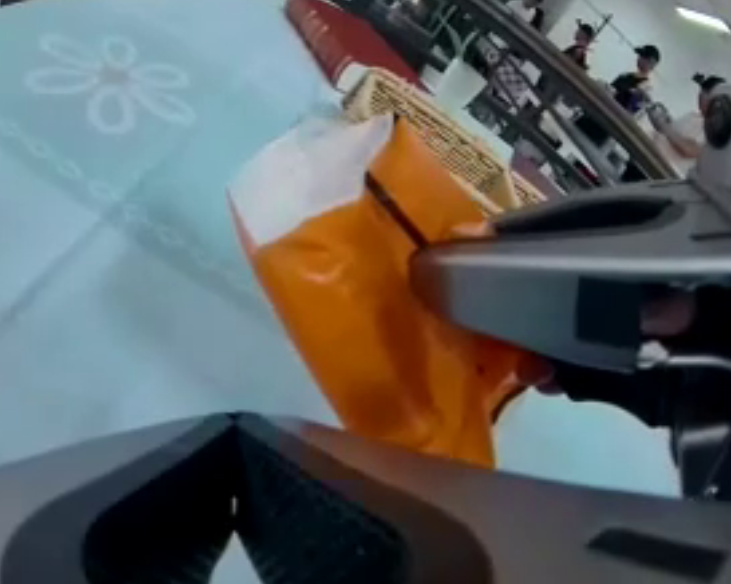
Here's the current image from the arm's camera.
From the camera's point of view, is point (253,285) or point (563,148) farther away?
point (563,148)
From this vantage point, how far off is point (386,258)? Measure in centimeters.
14.3
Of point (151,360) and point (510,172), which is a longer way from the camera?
point (510,172)
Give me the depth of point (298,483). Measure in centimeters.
8.2
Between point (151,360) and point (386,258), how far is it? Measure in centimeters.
12.9
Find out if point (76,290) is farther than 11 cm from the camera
Yes.
